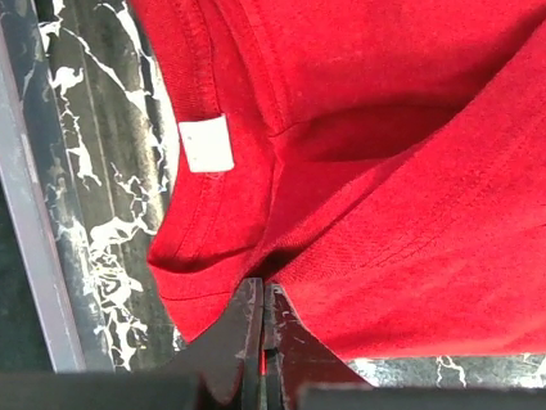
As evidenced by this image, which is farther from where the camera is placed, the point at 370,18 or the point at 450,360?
the point at 450,360

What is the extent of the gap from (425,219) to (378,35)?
8.0 cm

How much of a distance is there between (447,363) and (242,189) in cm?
15.7

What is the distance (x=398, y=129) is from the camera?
9.08 inches

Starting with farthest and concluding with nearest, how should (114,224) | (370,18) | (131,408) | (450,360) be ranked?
(450,360) → (114,224) → (370,18) → (131,408)

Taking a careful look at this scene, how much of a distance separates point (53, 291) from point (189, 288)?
93 mm

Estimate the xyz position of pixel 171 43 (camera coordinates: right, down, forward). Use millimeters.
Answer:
(-45, -71, 223)

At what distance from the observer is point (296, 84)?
0.224m

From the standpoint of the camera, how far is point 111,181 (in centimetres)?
25.1

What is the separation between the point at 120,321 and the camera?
10.93 inches

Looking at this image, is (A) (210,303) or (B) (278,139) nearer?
(B) (278,139)

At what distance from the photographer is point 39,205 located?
16.3 centimetres

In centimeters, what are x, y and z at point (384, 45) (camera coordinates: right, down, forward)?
(4.8, -6.8, 21.7)

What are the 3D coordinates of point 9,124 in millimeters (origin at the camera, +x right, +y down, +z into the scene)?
(-81, -25, 153)

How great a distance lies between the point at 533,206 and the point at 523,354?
107mm

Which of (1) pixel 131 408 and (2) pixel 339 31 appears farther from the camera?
(2) pixel 339 31

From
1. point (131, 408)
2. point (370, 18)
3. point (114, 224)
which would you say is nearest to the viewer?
point (131, 408)

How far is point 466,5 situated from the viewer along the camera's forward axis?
0.211 meters

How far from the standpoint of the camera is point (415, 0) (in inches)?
8.26

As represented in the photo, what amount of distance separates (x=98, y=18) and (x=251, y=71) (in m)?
0.073

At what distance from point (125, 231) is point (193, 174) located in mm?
52

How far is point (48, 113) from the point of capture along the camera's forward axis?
0.238 meters

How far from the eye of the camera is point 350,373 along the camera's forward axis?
0.082 m
